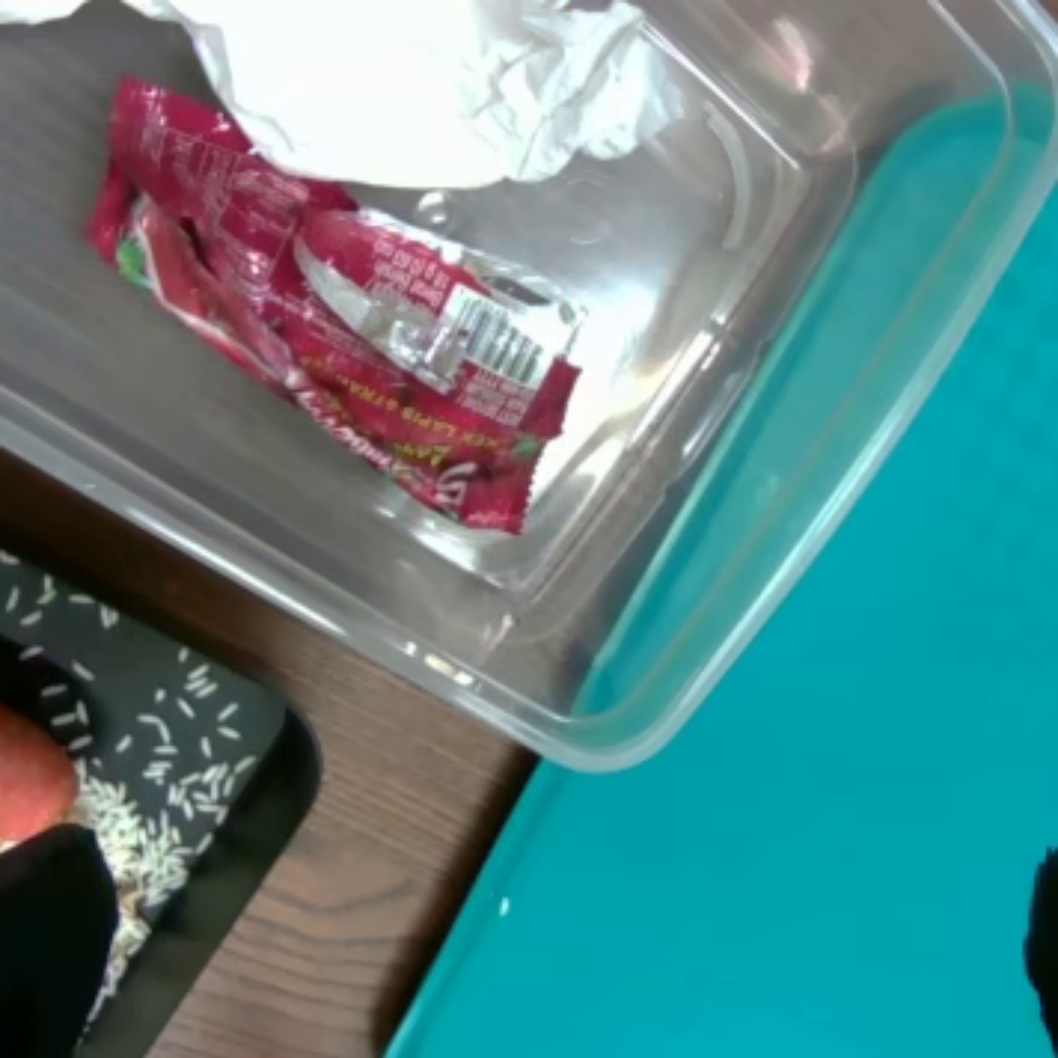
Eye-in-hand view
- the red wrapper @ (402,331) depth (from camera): 0.26 meters
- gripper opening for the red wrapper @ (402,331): 0.05 meters
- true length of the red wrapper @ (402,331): 0.13 meters
